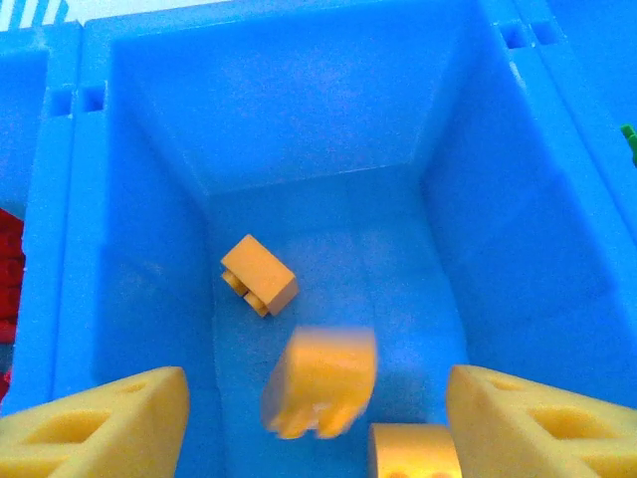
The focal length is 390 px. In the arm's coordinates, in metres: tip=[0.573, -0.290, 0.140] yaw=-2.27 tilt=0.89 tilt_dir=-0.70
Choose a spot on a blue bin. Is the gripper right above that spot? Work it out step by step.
Blue bin: at (299, 110)
Spot straight below the gripper: (315, 406)
Error right in the picture ≈ -0.006 m
Error up in the picture ≈ 0.120 m
Picture right, in the arm's axes = (cos(yaw), sin(yaw)) = (cos(-2.27), sin(-2.27)) = (-0.644, -0.765)
Picture up, in the arm's axes = (-sin(yaw), cos(yaw)) = (0.765, -0.644)
Move = error right · picture right + error up · picture up = -0.006 · (-0.644, -0.765) + 0.120 · (0.765, -0.644) = (0.096, -0.073) m
New position = tip + move = (0.573, -0.290) + (0.096, -0.073) = (0.669, -0.363) m
Length of the move = √(0.096² + (-0.073)²) = 0.121 m
Lined up (within 0.02 m)? 0.121 ≥ 0.02, so no
